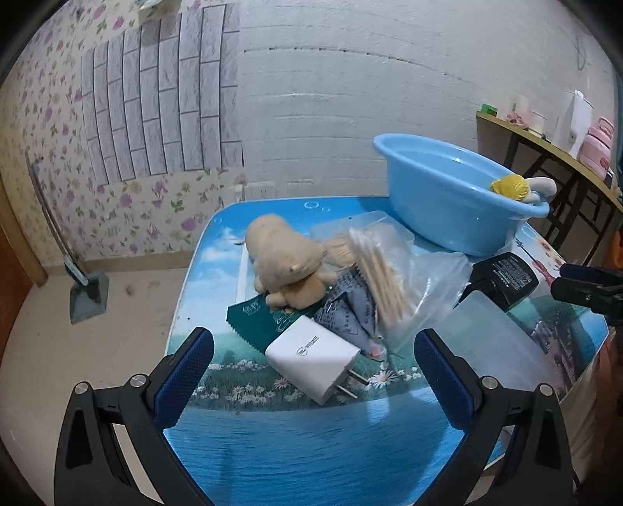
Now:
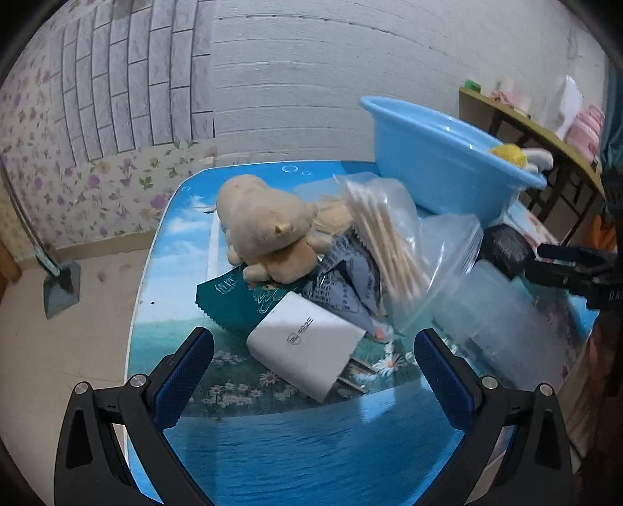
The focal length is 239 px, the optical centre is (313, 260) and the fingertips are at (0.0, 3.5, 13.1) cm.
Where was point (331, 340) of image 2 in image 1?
[331, 354]
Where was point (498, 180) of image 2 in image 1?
[498, 213]
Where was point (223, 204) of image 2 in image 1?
[251, 241]
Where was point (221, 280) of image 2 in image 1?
[248, 303]
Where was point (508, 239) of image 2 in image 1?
[510, 268]
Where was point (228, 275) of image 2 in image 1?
[254, 300]
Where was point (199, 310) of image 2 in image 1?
[228, 326]
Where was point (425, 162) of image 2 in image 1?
[429, 200]
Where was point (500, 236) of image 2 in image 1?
[502, 265]
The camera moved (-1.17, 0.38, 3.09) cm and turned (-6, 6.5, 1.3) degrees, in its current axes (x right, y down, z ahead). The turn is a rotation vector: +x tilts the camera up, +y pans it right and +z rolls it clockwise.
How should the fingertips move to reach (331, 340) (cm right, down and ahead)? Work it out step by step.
Same point in image 1: (331, 354)
Lens distortion: small
Corrected for the turn = (331, 354) rotated by (6, -6.5, -1.3) degrees = (305, 326)
Parallax in x = 305 - 331 = -26 px
Pixels from centre = 305 - 313 = -8 px
Depth = (focal length · move right - pixels from centre · move ahead) / parallax = (239 · (-1.17) - (-8) · 3.09) / (-26) = (-279.63 - (-24.72)) / (-26) = -254.91 / (-26) = 9.8 cm
Right of the camera = (x - centre x) · depth / focal length = (331 - 313) · 9.8 / 239 = 0.7 cm
Down from the camera = (y - centre y) · depth / focal length = (340 - 260) · 9.8 / 239 = 3.3 cm
From the fingertips = (right, down, depth) - fingertips = (0.7, 3.3, 9.8) - (0.0, 3.5, 13.1) = (0.7, -0.2, -3.3) cm
Would closing now pinch that exact spot? maybe
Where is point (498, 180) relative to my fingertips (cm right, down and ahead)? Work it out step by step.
Same point in image 1: (498, 213)
Lens distortion: too large to triangulate
Estimated depth ≈ 15.8 cm
Right of the camera ≈ 16.6 cm
Down from the camera ≈ -7.2 cm
From the fingertips = (right, down, depth) - fingertips = (16.6, -7.2, 15.8) - (0.0, 3.5, 13.1) = (16.6, -10.7, 2.7) cm
Would closing now pinch that exact spot? no
